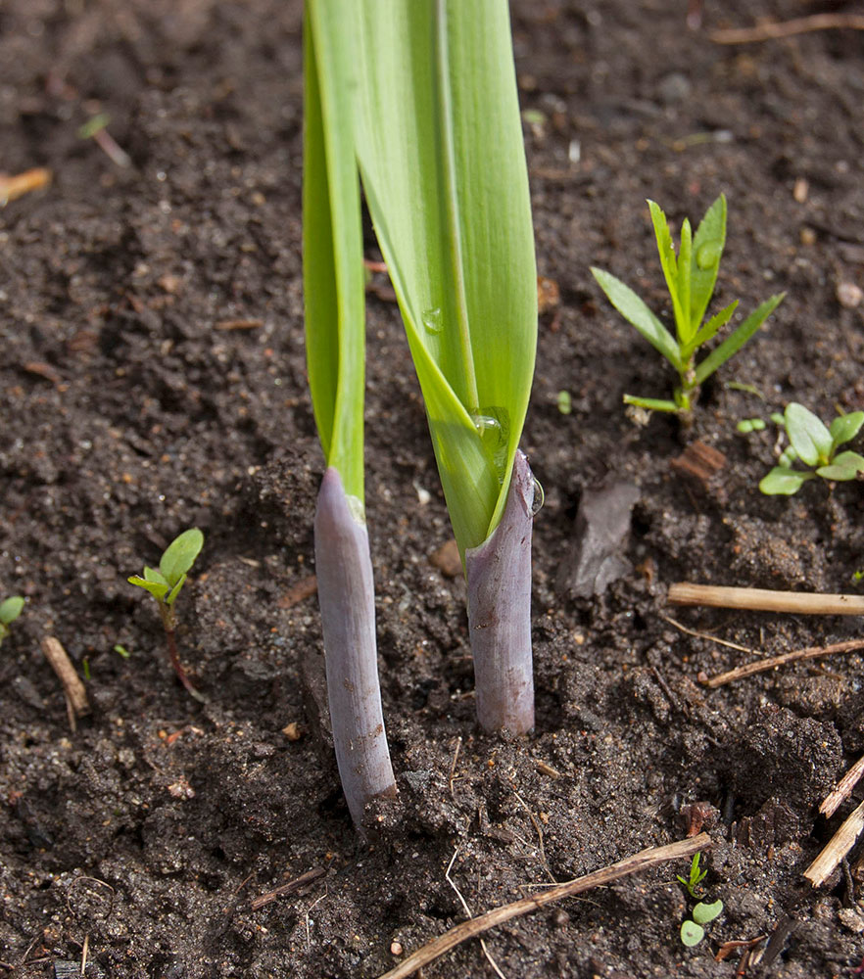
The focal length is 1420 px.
Measured in 3D, the distance from the green sprout in soil at pixel (687, 307) to the dry straw stem at pixel (67, 679) is 12.4 centimeters.
The vector from the green leaf at pixel (668, 262) to the weed leaf at pixel (707, 258) has a length of 0.9 centimeters.
The range from the camera to the dry straw stem at pixel (67, 679) is 24.3 centimeters.
Seen from the camera, the green sprout in soil at pixel (687, 307) lies at a depth of 24.3 centimeters.
The photo places the twig at pixel (538, 836) at a depth of 21.3 centimeters.
From the viewpoint of this photo, the green leaf at pixel (668, 262) is 23.6 centimeters away.
Between the purple sheath at pixel (351, 649) and the weed leaf at pixel (707, 258), the one more in the foreground is the purple sheath.
The distance from the camera to pixel (500, 475) is 19.9 centimeters.
